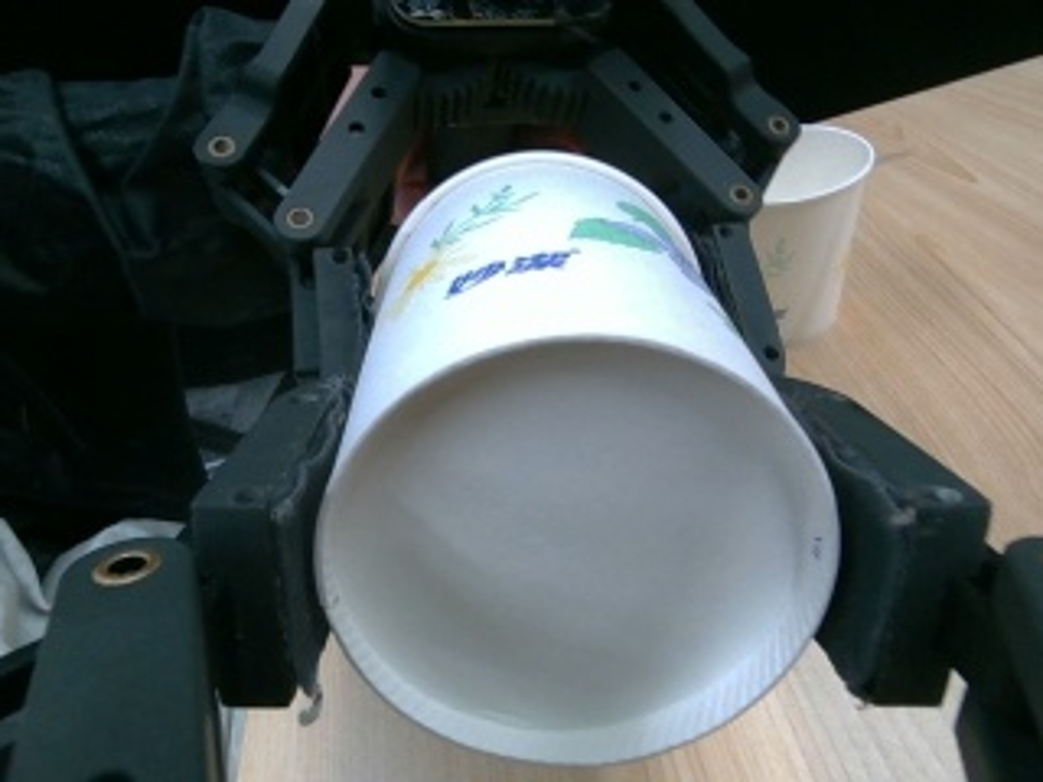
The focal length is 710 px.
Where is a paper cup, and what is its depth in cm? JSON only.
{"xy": [578, 532], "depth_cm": 7.2}
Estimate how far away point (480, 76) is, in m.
0.16
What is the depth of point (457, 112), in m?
0.16
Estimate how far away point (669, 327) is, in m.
0.07
